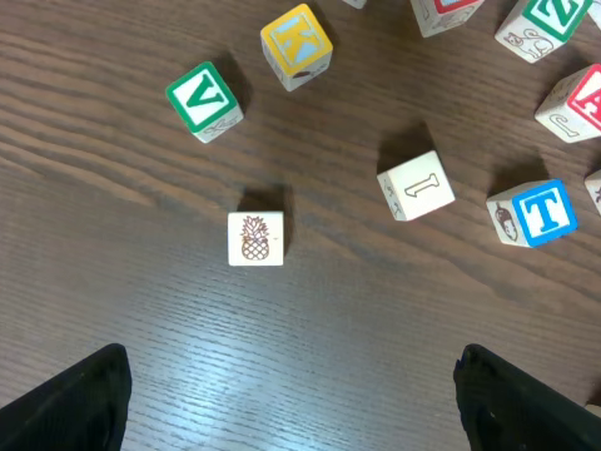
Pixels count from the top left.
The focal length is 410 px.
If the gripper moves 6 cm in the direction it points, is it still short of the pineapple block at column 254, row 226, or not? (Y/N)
Y
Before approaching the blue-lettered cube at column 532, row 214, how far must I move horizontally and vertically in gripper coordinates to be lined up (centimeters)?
To line the gripper up with the blue-lettered cube at column 532, row 214 in its own frame, it should move 13.5 cm to the right and 2.0 cm down.
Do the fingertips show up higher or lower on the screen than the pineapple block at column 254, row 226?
The fingertips are lower in the picture.
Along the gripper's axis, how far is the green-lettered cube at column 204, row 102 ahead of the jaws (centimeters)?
Roughly 15.6 cm ahead of the tips.
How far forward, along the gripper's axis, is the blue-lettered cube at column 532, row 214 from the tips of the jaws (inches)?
5.2 in from the fingertips.
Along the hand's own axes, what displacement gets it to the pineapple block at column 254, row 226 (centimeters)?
Measured from the fingertips in gripper coordinates, the pineapple block at column 254, row 226 lies 1.8 cm to the left, 2.6 cm down and 12.9 cm forward.
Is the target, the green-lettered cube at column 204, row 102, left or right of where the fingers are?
Hmm, left.
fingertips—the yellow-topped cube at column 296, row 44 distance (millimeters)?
I estimate 181 mm.
